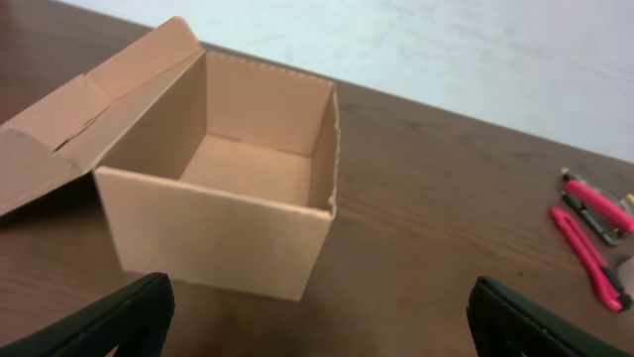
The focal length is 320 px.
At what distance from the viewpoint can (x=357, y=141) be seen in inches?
17.84

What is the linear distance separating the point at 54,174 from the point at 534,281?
0.425 meters

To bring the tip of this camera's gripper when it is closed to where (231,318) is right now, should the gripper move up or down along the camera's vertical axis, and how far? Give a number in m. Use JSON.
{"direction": "down", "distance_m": 0.067}

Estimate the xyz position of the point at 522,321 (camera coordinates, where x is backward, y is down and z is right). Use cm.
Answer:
(-7.1, 3.2, 4.5)

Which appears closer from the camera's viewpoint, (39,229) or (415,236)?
(39,229)

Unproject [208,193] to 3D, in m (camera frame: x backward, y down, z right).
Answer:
(-0.181, 0.008, -0.062)

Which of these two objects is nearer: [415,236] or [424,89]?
[415,236]

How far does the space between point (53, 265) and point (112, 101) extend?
19.4 cm

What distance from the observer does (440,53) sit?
566 mm

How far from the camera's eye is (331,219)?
0.621ft

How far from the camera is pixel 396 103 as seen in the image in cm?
58.6

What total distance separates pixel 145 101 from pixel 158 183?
108mm

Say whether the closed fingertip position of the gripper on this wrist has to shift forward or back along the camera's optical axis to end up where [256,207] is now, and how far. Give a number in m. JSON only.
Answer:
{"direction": "forward", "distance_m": 0.090}

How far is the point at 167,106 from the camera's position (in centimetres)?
25.7

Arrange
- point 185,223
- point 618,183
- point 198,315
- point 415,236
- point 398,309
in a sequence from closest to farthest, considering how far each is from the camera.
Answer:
point 185,223
point 198,315
point 398,309
point 415,236
point 618,183

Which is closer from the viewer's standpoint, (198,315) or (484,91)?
(198,315)

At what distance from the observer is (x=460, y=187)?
43.3cm

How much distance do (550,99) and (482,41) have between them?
0.187m

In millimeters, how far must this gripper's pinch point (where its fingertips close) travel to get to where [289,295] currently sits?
162

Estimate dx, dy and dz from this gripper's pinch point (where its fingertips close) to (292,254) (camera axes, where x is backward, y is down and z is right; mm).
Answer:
(-115, 16, -16)

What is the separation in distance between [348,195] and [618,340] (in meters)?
0.293

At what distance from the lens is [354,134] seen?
466mm

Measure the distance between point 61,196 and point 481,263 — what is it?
401 mm

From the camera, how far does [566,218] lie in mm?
425

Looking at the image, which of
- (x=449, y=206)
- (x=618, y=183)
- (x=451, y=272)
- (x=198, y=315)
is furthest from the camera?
(x=618, y=183)

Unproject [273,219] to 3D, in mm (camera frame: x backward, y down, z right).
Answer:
(-191, 24, -27)

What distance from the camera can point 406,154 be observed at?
0.462m
